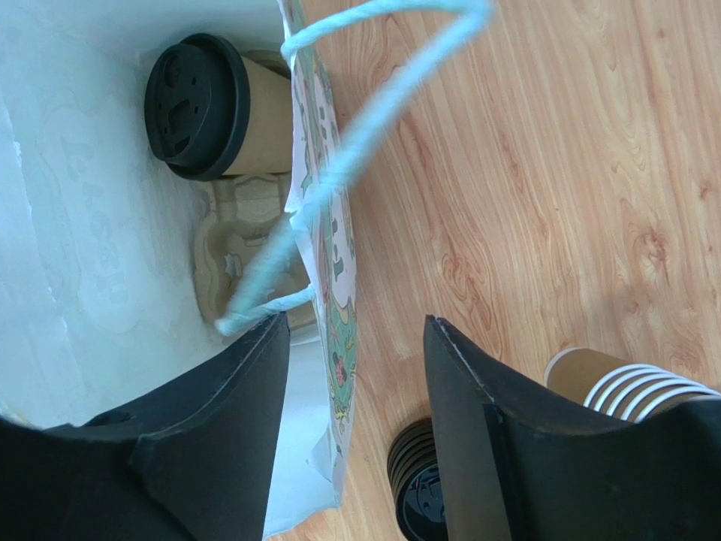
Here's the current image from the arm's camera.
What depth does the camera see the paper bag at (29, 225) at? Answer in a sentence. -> From where the picture was taken, the paper bag at (29, 225) is about 19.7 centimeters away.
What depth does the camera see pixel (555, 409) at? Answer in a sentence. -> From where the picture was taken, pixel (555, 409) is about 7.6 centimeters away.
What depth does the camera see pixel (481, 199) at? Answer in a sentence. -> From where the picture was taken, pixel (481, 199) is about 43.5 centimeters away.
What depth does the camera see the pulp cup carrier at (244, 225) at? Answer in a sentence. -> From where the picture was taken, the pulp cup carrier at (244, 225) is about 40.1 centimeters away.
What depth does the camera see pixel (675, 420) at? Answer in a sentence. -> From where the picture was taken, pixel (675, 420) is about 3.5 centimeters away.
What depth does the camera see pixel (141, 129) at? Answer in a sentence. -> From where the picture was taken, pixel (141, 129) is about 30.2 centimeters away.
